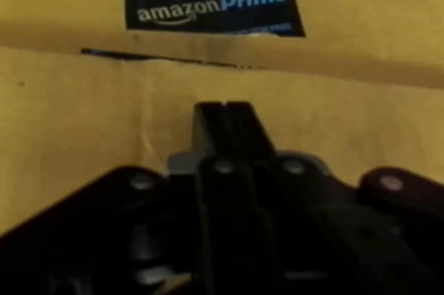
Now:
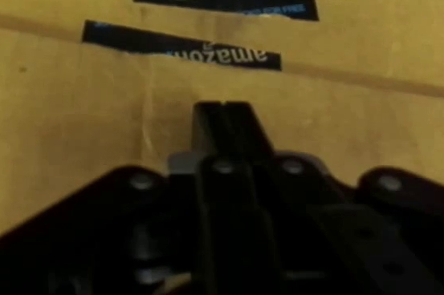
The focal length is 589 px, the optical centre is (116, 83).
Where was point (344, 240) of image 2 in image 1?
on the gripper
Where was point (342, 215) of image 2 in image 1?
on the gripper
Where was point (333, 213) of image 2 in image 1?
on the gripper
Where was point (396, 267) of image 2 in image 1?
on the gripper
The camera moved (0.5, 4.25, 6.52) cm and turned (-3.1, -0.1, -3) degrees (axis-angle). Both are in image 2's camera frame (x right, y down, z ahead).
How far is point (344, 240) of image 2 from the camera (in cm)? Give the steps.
Match in image 1: it moves with the camera, so can't triangulate
Depth ≈ 9.6 cm
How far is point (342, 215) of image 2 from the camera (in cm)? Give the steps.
Match in image 1: it moves with the camera, so can't triangulate
Depth ≈ 10.2 cm
